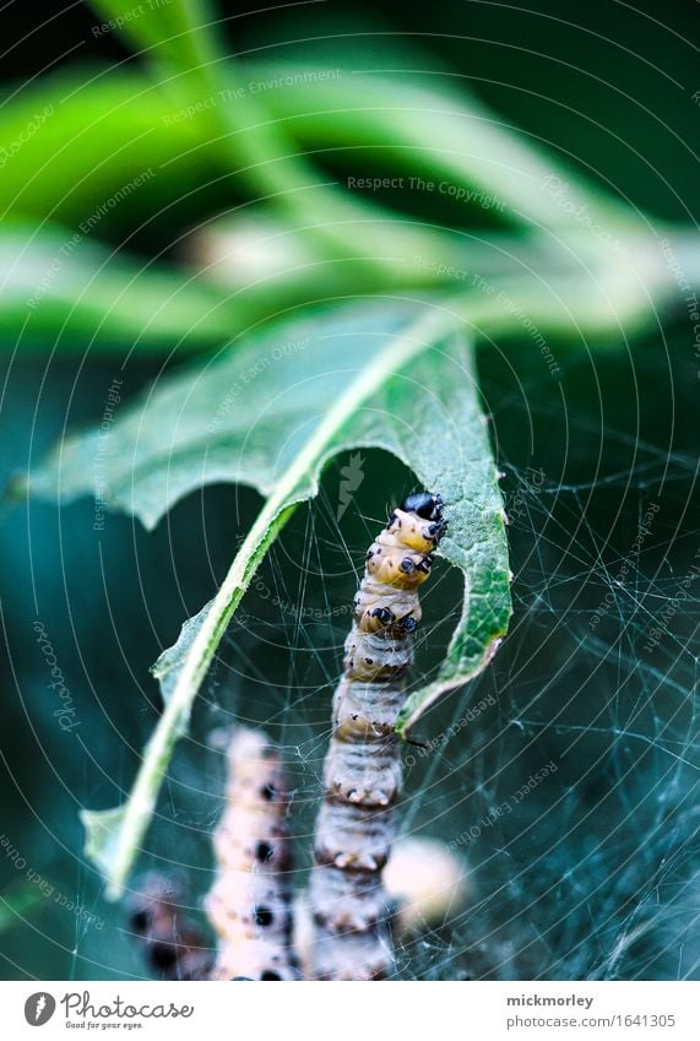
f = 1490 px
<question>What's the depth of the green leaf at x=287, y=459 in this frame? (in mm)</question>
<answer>51 millimeters from the camera.</answer>
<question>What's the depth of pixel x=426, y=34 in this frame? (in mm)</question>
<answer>62 millimeters from the camera.</answer>
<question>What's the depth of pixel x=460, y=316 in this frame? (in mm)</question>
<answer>52 millimeters from the camera.</answer>
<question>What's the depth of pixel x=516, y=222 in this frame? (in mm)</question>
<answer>57 millimeters from the camera.</answer>
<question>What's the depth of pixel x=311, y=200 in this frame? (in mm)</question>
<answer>56 millimeters from the camera.</answer>
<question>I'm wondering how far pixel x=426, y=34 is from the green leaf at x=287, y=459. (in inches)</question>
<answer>The distance is about 0.8 inches.</answer>
